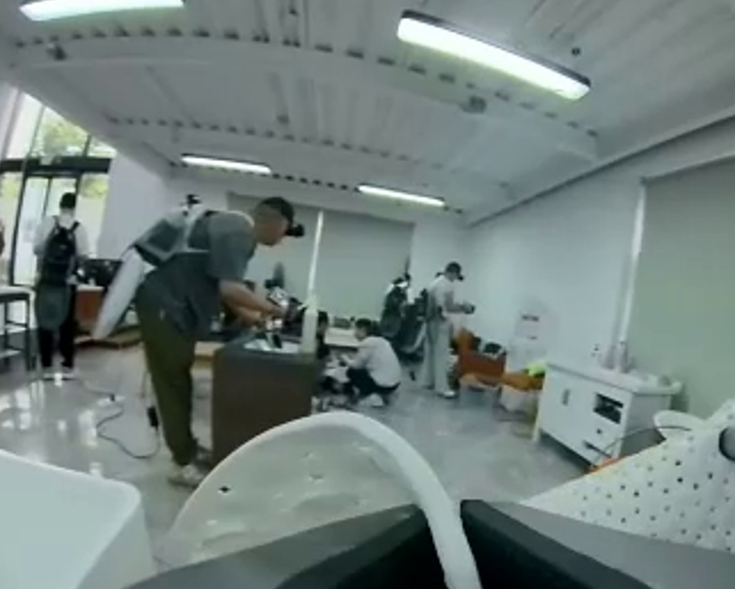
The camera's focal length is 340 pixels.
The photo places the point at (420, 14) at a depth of 1.63m.
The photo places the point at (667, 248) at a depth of 2.13m.
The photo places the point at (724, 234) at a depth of 1.62m.
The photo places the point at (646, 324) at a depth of 2.22m.
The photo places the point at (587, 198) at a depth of 3.14m.
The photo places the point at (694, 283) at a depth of 1.84m.
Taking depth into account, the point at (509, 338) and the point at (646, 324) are 2.14m apart.
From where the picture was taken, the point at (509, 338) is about 4.30m away.
